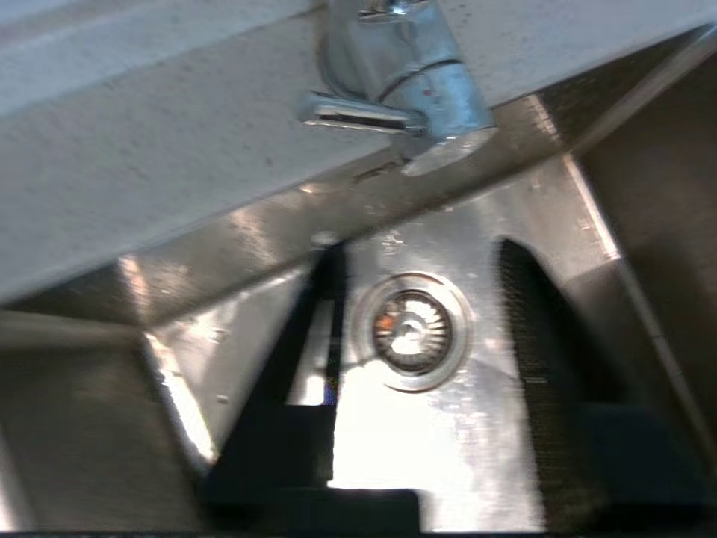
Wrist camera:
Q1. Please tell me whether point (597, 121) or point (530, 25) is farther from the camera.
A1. point (597, 121)

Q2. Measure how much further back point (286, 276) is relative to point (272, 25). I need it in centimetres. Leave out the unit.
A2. 20.9

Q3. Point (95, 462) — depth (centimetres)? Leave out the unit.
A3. 32.4

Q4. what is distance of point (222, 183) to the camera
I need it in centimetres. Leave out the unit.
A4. 25.9

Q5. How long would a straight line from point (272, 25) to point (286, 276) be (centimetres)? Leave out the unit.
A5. 25.3

